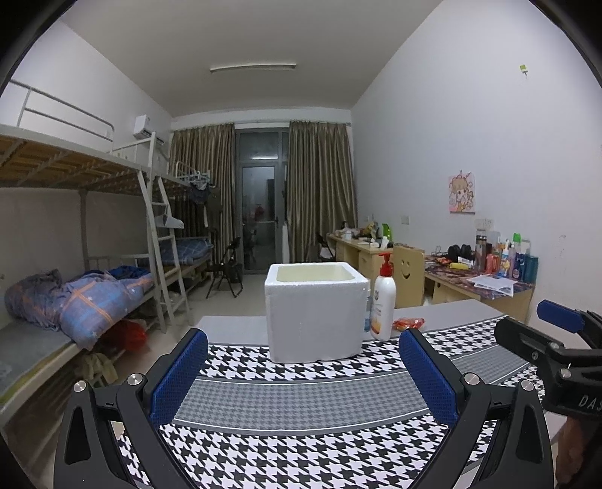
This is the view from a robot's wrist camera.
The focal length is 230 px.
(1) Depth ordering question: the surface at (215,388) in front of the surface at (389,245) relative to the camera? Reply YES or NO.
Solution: YES
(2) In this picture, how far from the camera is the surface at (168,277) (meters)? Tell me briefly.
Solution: Depth: 1.92 metres.
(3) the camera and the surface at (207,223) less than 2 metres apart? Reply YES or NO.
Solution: NO
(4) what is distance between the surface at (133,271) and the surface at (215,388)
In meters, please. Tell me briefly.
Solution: About 1.73 metres apart.
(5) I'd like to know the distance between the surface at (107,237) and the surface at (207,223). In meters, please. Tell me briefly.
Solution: 1.58 metres or so.
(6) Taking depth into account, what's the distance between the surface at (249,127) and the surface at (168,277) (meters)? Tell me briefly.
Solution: My estimate is 3.03 metres.
